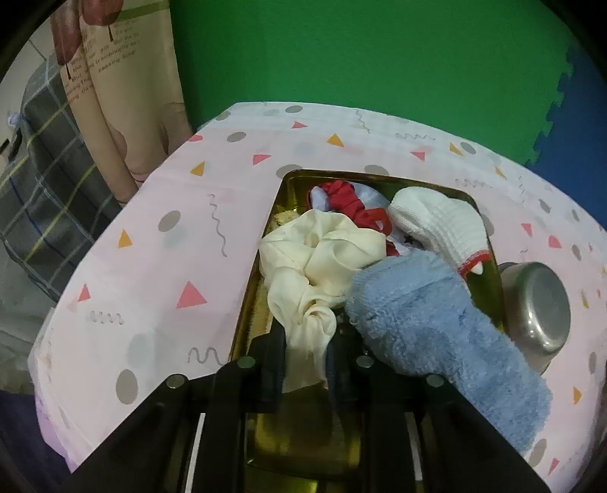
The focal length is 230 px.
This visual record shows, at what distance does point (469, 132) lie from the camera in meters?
0.29

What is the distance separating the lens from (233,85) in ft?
1.29

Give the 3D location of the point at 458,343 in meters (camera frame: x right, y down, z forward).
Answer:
(0.055, 0.030, 0.065)

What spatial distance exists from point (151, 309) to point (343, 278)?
0.590ft

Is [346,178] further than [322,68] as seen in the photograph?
No

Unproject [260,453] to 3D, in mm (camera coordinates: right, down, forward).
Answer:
(-30, 138, 120)

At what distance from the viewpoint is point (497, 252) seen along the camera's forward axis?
0.622 ft

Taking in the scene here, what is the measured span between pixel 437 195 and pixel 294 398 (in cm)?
17.0

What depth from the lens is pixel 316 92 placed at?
361 mm

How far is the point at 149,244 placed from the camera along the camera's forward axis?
0.22 metres

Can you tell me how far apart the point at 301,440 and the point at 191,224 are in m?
0.23

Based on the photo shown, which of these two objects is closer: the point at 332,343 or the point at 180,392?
the point at 180,392

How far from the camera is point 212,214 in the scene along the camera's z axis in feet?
0.77

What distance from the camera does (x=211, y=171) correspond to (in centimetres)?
27.8

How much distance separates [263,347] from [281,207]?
116 mm

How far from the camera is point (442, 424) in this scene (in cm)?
4.5

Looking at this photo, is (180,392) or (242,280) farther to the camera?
(242,280)

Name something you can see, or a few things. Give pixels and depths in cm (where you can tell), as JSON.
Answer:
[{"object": "cream scrunchie", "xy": [318, 250]}, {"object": "patterned tablecloth", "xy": [151, 247], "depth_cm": 22.0}, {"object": "curtain", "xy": [113, 94]}, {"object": "fluffy blue sock", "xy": [428, 322], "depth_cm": 7.1}, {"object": "red scrunchie", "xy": [350, 202], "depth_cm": 15.7}, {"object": "white sock", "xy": [440, 220], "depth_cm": 12.6}]
